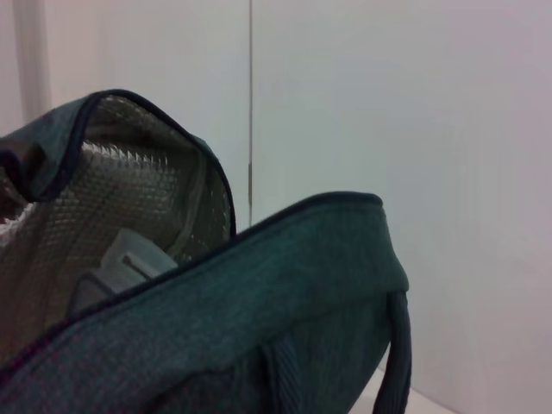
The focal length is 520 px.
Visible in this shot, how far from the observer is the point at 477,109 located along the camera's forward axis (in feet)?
1.130

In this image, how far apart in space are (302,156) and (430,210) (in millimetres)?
138

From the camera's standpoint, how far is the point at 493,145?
34.0cm

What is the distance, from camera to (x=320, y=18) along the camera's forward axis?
43.2 centimetres

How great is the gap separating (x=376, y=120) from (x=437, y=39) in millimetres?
75

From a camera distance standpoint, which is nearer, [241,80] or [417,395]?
[417,395]

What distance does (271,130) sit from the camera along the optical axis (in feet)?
1.645

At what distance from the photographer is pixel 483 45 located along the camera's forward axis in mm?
334

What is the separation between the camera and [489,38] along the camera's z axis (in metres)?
0.331

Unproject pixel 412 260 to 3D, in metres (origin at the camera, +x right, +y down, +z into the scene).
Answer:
(0.100, 0.039, 0.401)

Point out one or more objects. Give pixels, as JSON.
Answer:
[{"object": "lunch box", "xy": [120, 263]}, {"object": "bag", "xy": [285, 285]}]

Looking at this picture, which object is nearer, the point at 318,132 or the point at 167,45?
the point at 318,132

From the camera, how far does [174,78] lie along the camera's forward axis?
62.3 centimetres

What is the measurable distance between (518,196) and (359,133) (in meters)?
0.134

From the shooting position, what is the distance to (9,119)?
1.133 metres

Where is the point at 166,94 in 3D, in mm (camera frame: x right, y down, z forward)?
(-141, -141, 643)

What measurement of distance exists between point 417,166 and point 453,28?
97 mm

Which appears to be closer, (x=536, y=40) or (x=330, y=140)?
(x=536, y=40)
